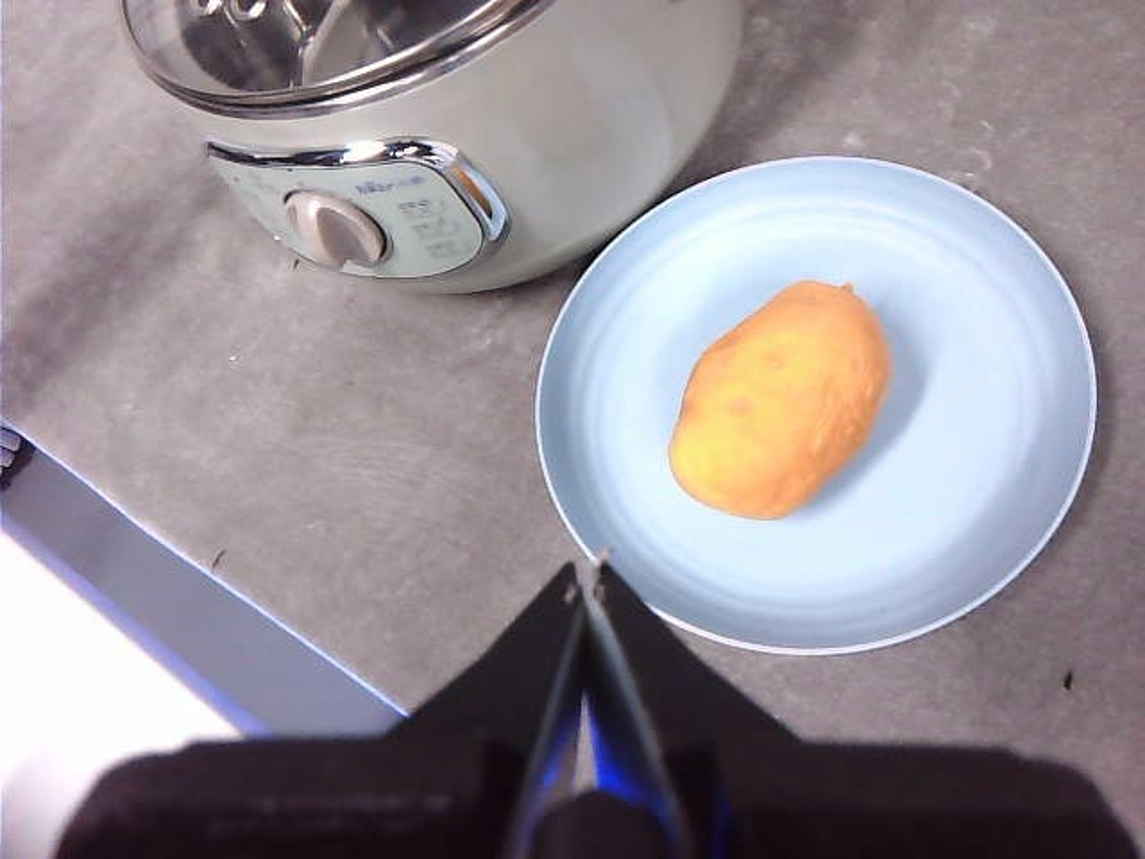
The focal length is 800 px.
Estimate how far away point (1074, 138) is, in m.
0.332
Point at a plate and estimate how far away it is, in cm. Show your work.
Pixel: (965, 519)
Opposite edges: (627, 230), (1013, 578)
Apparent span = √((1013 − 627)² + (578 − 230)²) = 520 px
True span ≈ 20.0 cm
Distance from the camera = focal length × true span ÷ apparent span = 800 × 20.0 ÷ 520 = 30.8 cm
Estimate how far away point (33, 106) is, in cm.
56.4
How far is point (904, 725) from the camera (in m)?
0.273
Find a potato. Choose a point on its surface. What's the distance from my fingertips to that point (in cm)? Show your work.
Where the fingertips would meet: pixel (585, 582), depth ≈ 13.4 cm
Potato: pixel (784, 396), depth ≈ 26.6 cm
Ahead = object depth − fingertip depth = 26.6 − 13.4 = 13.2 cm
Right of the fingertips ≈ 6.5 cm
Down from the fingertips ≈ -3.6 cm
Total distance = √(ahead² + right² + down²) = √(13.2² + 6.5² + (-3.6)²) = 15.1 cm
